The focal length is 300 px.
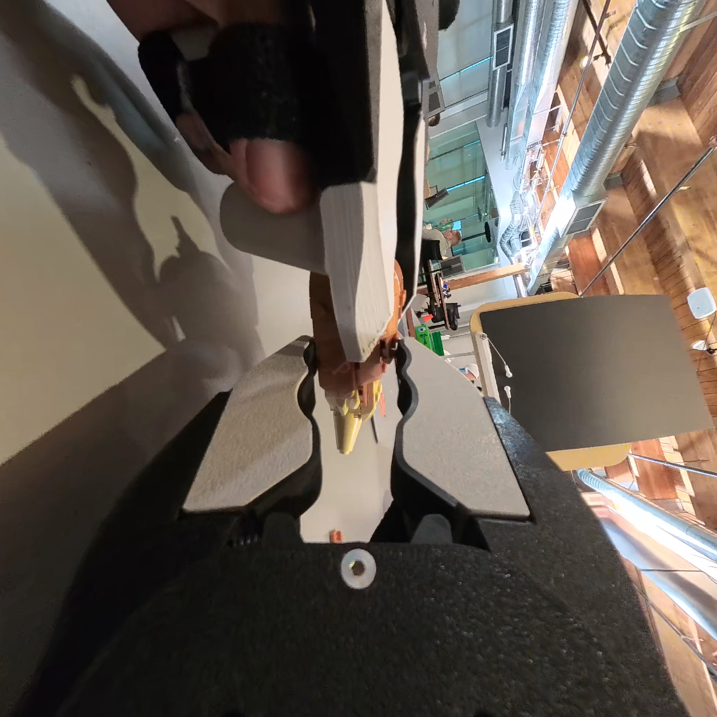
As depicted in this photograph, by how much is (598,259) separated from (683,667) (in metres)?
5.735

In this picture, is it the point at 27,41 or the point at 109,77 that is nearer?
the point at 27,41

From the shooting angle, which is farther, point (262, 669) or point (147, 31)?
point (147, 31)

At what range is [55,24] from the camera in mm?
109

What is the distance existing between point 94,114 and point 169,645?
170 millimetres

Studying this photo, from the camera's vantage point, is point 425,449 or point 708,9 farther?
point 708,9

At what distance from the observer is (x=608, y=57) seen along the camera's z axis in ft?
11.487

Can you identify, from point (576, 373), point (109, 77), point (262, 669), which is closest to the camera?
point (262, 669)

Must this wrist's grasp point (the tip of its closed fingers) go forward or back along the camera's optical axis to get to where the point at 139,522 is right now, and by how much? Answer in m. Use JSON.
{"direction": "back", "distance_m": 0.085}

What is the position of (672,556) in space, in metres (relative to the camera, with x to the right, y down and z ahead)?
(3.691, 2.337, 3.542)

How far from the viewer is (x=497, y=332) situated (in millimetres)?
613

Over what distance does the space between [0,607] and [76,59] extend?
0.178 metres

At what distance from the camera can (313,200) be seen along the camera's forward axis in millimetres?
89

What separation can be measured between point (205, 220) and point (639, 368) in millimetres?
774

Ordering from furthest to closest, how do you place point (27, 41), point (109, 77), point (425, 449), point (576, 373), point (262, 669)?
point (576, 373) > point (109, 77) > point (27, 41) > point (425, 449) > point (262, 669)

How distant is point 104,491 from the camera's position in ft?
0.315

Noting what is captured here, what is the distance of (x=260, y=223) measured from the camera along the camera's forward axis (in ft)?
0.319

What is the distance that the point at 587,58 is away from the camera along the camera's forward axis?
3.708 m

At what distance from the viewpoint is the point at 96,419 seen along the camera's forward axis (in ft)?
0.321

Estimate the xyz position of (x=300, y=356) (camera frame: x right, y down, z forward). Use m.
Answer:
(-0.021, -0.001, 0.111)

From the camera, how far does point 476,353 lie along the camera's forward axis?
0.610 meters

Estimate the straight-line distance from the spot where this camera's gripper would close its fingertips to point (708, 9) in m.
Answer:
4.339

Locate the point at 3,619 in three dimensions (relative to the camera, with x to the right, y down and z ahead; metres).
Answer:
(-0.085, 0.063, 0.072)

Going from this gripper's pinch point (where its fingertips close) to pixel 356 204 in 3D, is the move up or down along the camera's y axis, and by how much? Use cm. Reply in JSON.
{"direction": "up", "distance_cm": 3.2}

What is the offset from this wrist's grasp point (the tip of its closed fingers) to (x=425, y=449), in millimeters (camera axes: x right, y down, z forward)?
(17, 31, -69)

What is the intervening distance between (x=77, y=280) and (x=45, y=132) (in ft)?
0.163

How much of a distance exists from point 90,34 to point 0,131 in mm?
70
